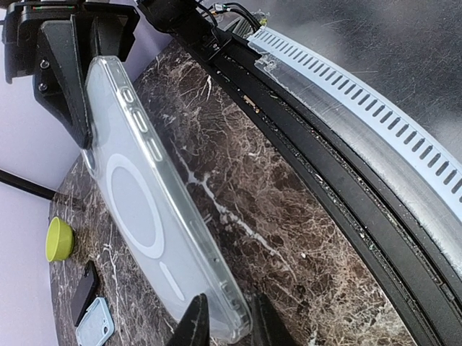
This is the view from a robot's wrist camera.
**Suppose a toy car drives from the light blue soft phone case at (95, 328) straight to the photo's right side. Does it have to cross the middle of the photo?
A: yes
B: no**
A

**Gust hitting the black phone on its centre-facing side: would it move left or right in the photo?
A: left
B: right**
A

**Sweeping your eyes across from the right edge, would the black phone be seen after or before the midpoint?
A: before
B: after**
B

